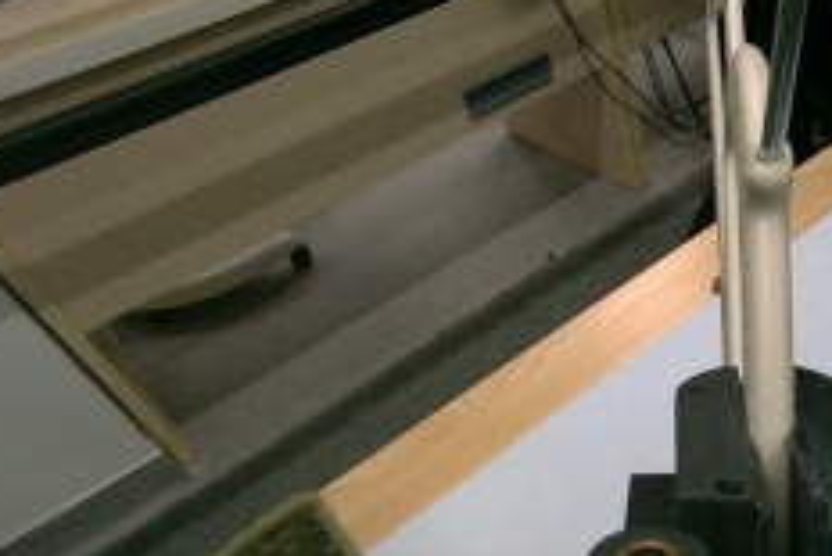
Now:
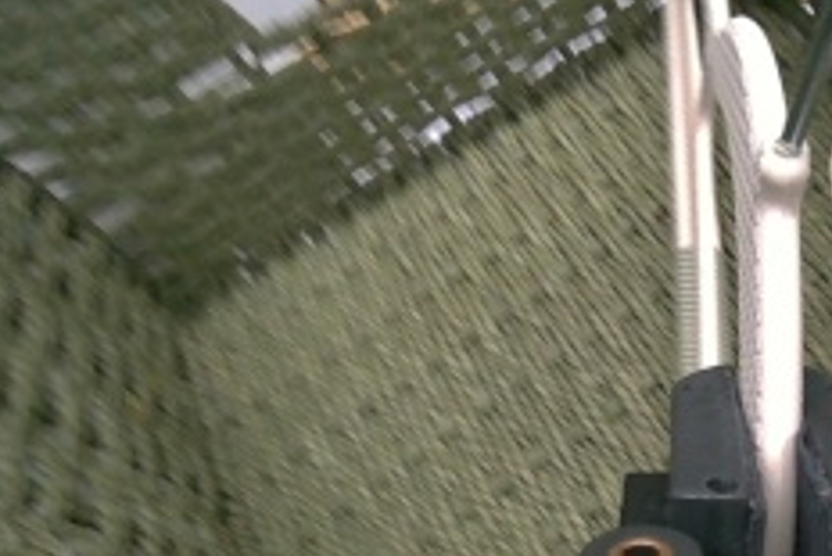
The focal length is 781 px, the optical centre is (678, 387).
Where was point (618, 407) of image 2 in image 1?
out of view
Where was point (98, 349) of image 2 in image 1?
out of view
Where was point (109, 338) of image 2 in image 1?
out of view
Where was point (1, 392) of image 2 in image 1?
out of view
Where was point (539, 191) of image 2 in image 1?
out of view
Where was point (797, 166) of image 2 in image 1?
moved
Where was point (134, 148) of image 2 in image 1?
out of view
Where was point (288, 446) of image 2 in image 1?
out of view
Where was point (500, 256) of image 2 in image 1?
out of view
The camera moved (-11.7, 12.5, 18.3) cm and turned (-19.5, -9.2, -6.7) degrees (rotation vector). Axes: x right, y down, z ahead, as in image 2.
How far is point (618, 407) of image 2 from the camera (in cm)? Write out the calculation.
Match in image 1: out of view, so can't triangulate
Depth ≈ 23.1 cm
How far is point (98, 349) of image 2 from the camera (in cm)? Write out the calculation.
Match in image 1: out of view, so can't triangulate
Depth ≈ 21.7 cm
